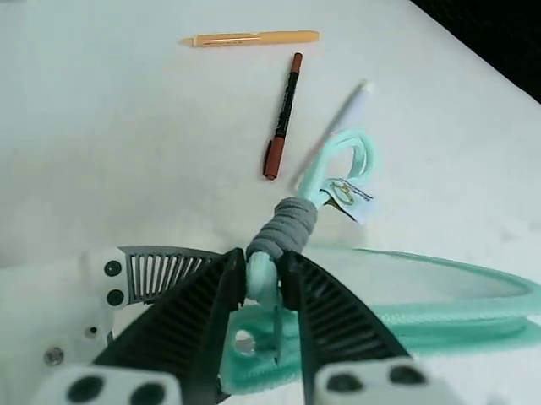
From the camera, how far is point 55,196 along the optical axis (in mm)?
323

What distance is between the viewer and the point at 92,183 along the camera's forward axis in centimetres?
32.9

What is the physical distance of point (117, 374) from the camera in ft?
0.245

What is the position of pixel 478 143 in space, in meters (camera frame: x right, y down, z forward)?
(0.194, -0.057, 0.372)

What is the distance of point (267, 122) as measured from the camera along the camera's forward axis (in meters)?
0.359

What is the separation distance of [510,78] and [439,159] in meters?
0.128

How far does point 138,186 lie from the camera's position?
33.2cm

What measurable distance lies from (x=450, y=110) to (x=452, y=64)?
0.053 meters

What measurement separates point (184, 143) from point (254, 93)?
83mm

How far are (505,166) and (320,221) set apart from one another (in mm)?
191

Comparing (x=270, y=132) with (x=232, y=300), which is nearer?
(x=232, y=300)

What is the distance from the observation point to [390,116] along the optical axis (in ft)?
1.219

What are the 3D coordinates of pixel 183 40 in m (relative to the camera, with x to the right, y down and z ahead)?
(-0.093, -0.157, 0.371)

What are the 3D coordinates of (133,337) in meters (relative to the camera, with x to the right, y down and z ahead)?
(-0.034, 0.032, 0.090)

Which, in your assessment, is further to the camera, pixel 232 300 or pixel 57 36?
pixel 57 36

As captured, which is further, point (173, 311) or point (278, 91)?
point (278, 91)

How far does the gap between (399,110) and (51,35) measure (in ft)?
1.114

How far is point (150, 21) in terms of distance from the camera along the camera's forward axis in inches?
14.67

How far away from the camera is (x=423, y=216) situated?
1.149 feet

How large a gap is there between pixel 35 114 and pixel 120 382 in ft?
1.127

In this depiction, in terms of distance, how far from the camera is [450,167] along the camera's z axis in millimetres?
364
